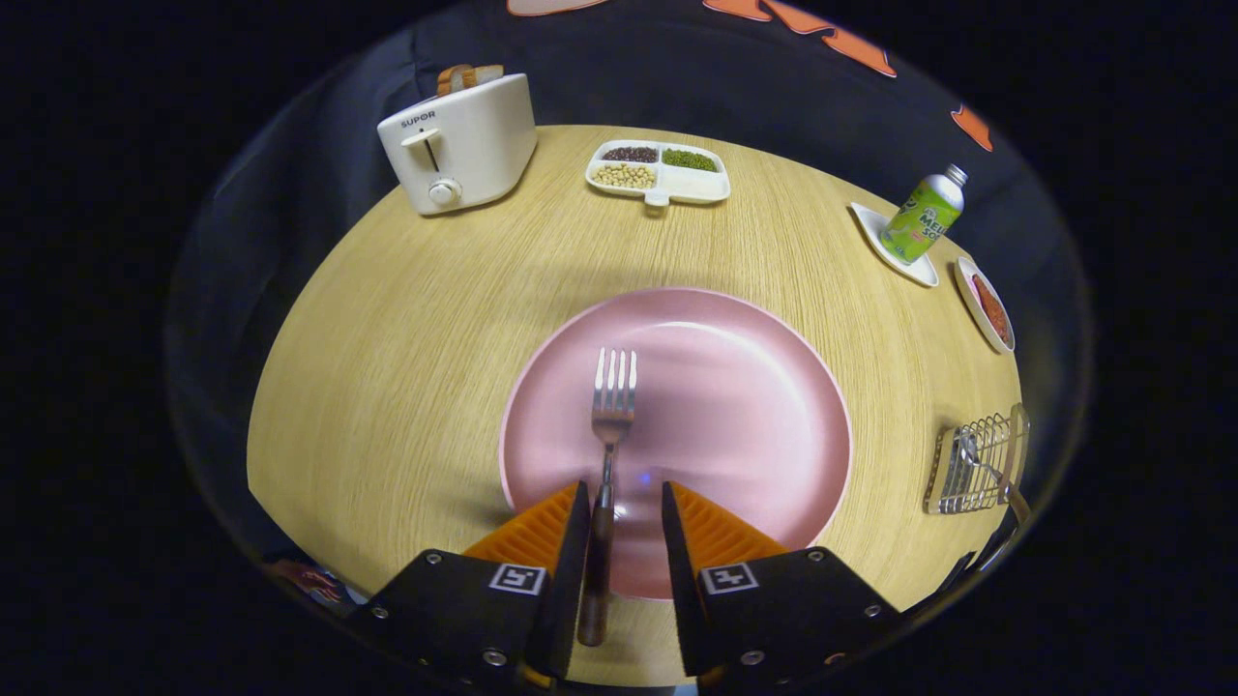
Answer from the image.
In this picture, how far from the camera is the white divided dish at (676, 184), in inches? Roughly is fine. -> roughly 11 in
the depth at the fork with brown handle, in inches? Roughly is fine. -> roughly 7 in
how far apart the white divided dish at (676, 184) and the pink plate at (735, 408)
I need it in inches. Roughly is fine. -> roughly 10 in
